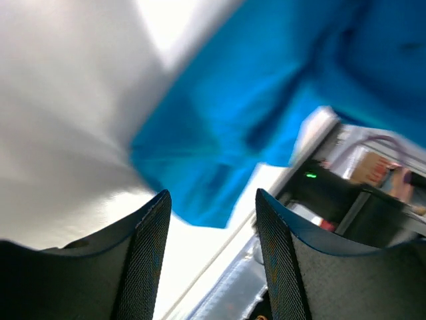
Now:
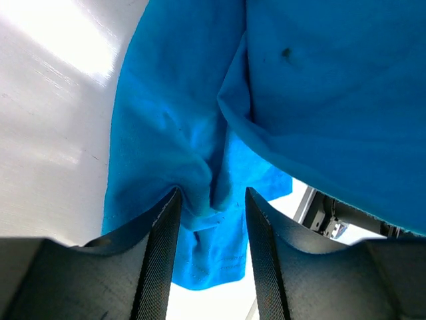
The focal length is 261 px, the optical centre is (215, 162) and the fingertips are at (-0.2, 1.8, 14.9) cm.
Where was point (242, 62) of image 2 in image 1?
[341, 40]
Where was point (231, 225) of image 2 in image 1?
[237, 176]
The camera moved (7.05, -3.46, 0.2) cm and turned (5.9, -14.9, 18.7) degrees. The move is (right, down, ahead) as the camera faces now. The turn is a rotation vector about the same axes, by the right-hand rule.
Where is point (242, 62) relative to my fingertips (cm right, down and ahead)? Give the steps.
In image 1: (341, 40)
Lens distortion: small
Without the rotation = (341, 40) rotated by (-5.9, 14.9, -18.7) degrees = (377, 7)
Disparity in x = 377 - 242 = 135 px
Pixels from centre = 377 - 215 = 162 px
Depth = (focal length · move right - pixels from centre · move ahead) / disparity = (261 · 7.05 - 162 · 0.2) / 135 = (1840.05 - 32.4) / 135 = 1807.65 / 135 = 13.4 cm
Right of the camera = (x - centre x) · depth / focal length = (242 - 215) · 13.4 / 261 = 1.4 cm
Down from the camera = (y - centre y) · depth / focal length = (62 - 162) · 13.4 / 261 = -5.1 cm
From the fingertips = (right, down, depth) - fingertips = (1.4, -5.1, 13.4) - (-0.2, 1.8, 14.9) = (1.6, -6.9, -1.5) cm
Is that point where the fingertips would close? no
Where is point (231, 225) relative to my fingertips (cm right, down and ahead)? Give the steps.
In image 1: (237, 176)
Lens distortion: small
Without the rotation = (237, 176) rotated by (-5.9, 14.9, -18.7) degrees = (316, 185)
Disparity in x = 316 - 231 = 85 px
Pixels from centre = 316 - 215 = 101 px
Depth = (focal length · move right - pixels from centre · move ahead) / disparity = (261 · 7.05 - 101 · 0.2) / 85 = (1840.05 - 20.2) / 85 = 1819.85 / 85 = 21.4 cm
Right of the camera = (x - centre x) · depth / focal length = (231 - 215) · 21.4 / 261 = 1.3 cm
Down from the camera = (y - centre y) · depth / focal length = (225 - 162) · 21.4 / 261 = 5.2 cm
From the fingertips = (right, down, depth) - fingertips = (1.3, 5.2, 21.4) - (-0.2, 1.8, 14.9) = (1.5, 3.4, 6.5) cm
Is that point where the fingertips would close? no
